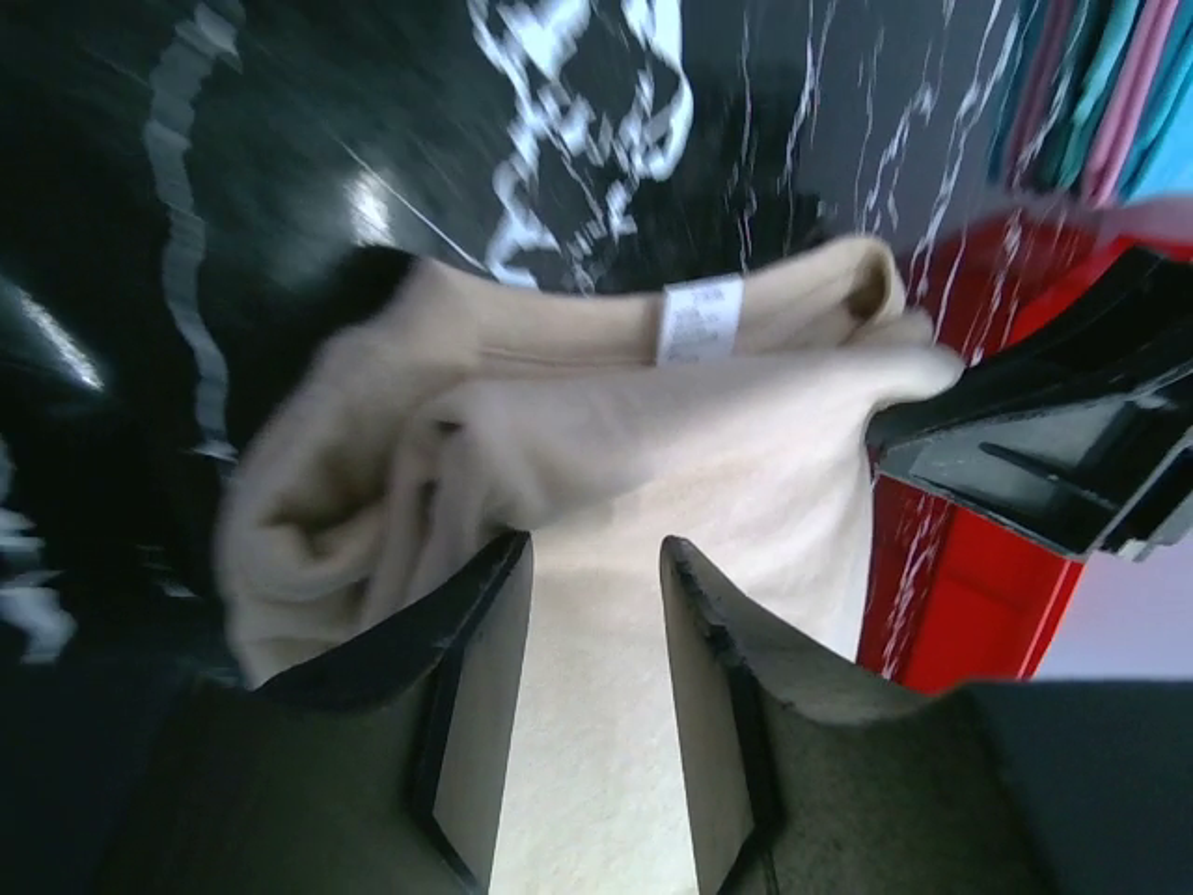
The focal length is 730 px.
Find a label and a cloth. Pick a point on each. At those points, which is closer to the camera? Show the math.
Label: at (701, 312), depth ≈ 16.9 cm
Cloth: at (491, 409), depth ≈ 12.8 cm
Compare the depths: 12.8 < 16.9
Answer: cloth
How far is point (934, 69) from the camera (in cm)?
23.9
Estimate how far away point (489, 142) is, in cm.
12.0
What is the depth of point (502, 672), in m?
0.124
